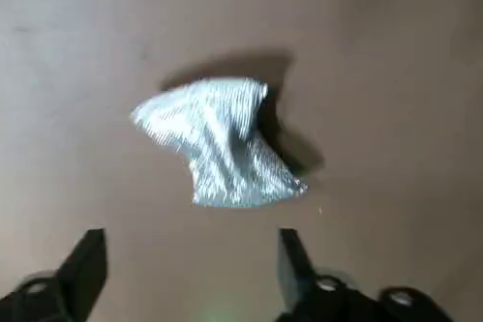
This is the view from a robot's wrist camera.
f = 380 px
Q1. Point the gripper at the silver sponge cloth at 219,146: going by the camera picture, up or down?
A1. Up.

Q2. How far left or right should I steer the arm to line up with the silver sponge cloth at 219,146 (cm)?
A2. 1.1cm right.

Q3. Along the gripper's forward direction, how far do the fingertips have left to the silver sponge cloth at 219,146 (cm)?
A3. 11.4cm.

